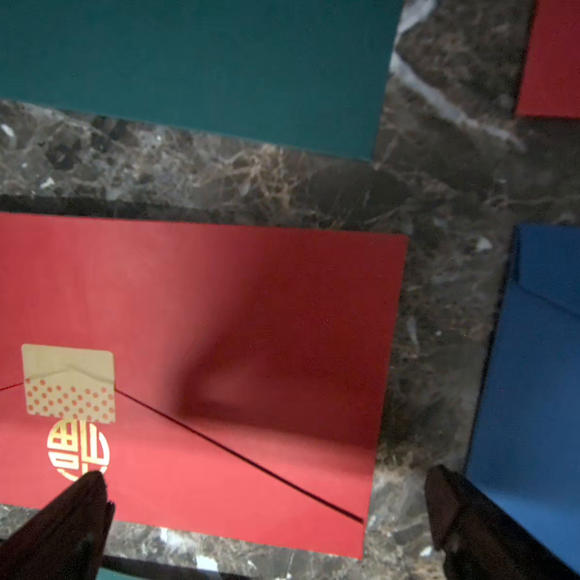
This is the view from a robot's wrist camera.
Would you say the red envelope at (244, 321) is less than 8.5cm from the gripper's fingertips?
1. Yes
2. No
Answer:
1
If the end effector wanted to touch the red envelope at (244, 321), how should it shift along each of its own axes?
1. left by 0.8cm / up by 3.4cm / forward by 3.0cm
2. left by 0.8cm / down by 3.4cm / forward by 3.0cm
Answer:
1
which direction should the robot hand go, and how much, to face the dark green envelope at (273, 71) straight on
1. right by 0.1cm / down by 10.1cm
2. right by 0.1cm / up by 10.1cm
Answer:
2
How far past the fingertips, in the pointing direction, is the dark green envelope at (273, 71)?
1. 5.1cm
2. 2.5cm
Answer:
1
